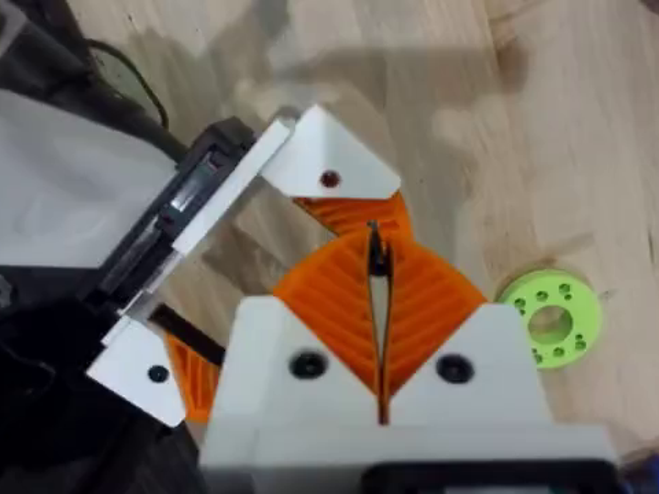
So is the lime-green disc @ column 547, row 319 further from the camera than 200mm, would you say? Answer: yes
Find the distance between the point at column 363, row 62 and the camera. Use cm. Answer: The point at column 363, row 62 sits about 37.9cm away.
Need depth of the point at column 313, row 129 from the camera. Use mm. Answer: It's roughly 213mm from the lens.
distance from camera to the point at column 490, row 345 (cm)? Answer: Estimated at 12.5cm.
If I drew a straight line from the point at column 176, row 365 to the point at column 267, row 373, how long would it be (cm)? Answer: Just about 14.2cm.
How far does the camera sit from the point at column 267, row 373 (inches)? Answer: Its depth is about 4.6in.
